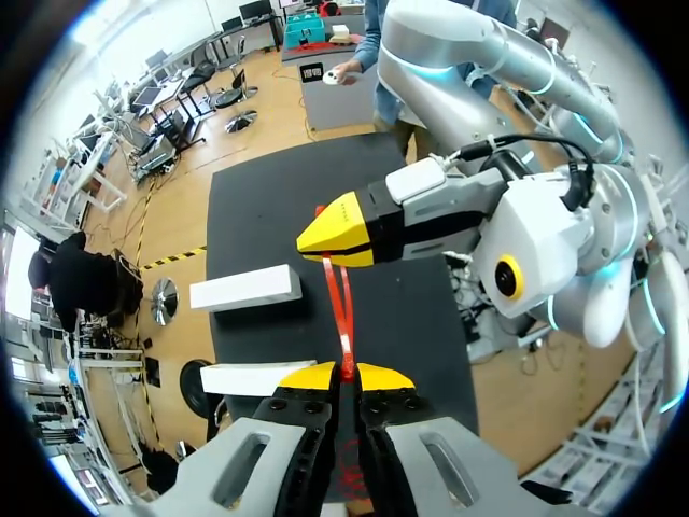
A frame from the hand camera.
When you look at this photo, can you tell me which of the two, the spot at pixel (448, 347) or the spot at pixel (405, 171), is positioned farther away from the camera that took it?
the spot at pixel (448, 347)

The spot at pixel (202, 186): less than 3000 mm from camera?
yes

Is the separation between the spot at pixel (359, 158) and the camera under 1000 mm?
yes

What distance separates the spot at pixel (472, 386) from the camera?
about 501 mm

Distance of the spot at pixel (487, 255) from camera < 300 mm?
yes

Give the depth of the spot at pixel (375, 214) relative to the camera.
about 121 mm

